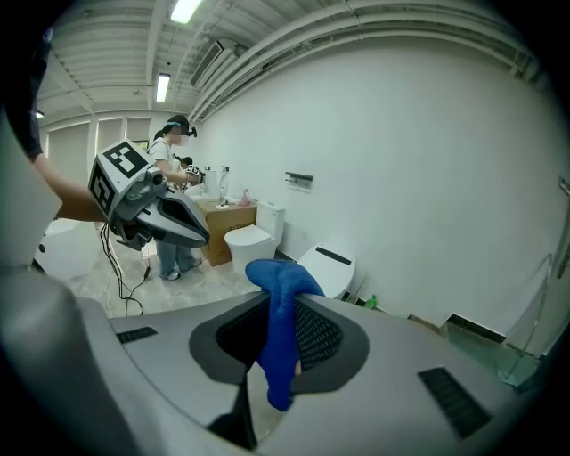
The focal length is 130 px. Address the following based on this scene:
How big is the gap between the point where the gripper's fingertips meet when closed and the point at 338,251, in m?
1.085

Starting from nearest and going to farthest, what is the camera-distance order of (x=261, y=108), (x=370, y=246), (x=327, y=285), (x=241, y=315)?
(x=241, y=315) → (x=327, y=285) → (x=370, y=246) → (x=261, y=108)

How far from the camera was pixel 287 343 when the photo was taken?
0.088 meters

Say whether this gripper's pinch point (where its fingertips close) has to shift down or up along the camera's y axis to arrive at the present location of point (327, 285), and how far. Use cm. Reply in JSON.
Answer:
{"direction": "down", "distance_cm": 31.0}

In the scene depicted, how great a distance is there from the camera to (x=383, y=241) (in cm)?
96.5

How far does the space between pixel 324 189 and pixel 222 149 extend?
2.497m

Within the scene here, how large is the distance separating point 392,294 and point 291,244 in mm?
1201

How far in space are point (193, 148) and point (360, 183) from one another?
4.602 m

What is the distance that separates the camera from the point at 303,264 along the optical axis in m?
0.963

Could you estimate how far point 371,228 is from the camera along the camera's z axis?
1.014m

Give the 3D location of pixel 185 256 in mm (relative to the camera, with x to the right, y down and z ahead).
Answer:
(-1086, 306, 1252)

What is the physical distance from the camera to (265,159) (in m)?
1.682

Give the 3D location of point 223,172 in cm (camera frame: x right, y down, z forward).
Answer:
(-123.1, -113.1, 243.8)

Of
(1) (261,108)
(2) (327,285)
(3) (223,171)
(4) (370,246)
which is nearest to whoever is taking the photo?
(2) (327,285)

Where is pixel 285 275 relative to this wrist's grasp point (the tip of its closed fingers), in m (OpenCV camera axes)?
(0.007, -0.016, -0.003)

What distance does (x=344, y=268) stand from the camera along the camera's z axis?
36.64 inches

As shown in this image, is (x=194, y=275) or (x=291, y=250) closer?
(x=194, y=275)

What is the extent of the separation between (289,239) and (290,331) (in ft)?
5.198

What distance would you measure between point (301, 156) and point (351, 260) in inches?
44.55

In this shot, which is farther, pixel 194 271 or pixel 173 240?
pixel 194 271

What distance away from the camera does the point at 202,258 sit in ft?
4.942

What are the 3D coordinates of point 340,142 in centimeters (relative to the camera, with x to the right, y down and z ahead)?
(49.3, -76.9, 103.4)

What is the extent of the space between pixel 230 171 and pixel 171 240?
2633 millimetres

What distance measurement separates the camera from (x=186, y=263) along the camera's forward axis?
4.157ft

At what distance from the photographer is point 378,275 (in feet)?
3.352

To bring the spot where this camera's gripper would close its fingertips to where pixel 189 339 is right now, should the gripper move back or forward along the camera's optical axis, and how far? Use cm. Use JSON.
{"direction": "back", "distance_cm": 6.9}

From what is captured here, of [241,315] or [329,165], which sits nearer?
[241,315]
